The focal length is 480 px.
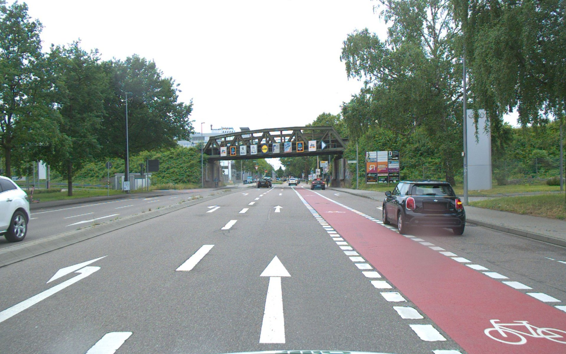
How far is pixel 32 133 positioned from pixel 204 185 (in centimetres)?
4461

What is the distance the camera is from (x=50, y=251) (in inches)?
378

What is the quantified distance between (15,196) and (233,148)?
67589mm

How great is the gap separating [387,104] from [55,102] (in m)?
29.8

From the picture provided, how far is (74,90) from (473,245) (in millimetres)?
41656

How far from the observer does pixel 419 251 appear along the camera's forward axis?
9973 mm

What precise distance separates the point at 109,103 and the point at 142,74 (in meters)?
4.71

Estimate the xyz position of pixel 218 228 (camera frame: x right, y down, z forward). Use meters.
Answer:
(-2.06, 1.54, 14.18)

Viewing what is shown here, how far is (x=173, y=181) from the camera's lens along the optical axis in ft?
248

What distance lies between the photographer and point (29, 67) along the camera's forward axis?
116ft

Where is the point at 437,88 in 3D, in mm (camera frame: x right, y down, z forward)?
(12091, -6551, 38312)

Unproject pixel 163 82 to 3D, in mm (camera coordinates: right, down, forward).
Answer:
(-14492, -10145, 55456)

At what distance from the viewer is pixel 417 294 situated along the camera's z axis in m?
6.26

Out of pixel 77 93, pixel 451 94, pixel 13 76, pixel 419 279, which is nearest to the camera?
pixel 419 279

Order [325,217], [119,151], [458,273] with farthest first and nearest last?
[119,151] → [325,217] → [458,273]

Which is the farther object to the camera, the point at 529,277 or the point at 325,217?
the point at 325,217

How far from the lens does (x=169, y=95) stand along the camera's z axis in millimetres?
52853

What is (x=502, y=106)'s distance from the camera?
16.5 m

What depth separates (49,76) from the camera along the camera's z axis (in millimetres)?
36027

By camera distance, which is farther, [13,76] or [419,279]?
[13,76]

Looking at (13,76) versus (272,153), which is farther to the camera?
(272,153)

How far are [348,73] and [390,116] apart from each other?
5327mm

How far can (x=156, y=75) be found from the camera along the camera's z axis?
54788 millimetres
